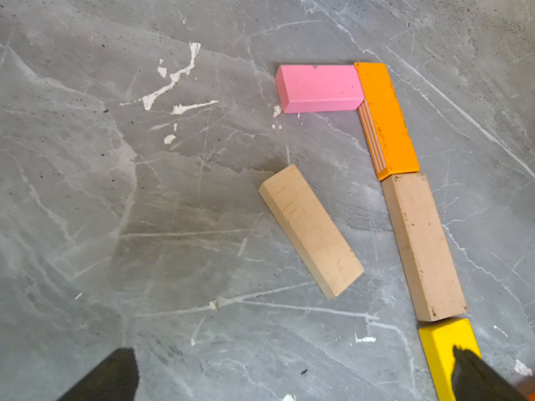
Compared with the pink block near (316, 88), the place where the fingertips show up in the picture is lower.
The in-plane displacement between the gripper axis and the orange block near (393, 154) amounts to 2.9 inches right and 0.1 inches up.
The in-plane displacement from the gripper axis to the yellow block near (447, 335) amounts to 3.8 inches right and 2.9 inches down.
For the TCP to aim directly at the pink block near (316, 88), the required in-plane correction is 0.8 inches right and 1.6 inches up.
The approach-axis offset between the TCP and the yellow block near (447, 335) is 2.8 inches.
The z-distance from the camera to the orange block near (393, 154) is 9.0 inches.
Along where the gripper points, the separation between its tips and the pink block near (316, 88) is 6.6 inches.
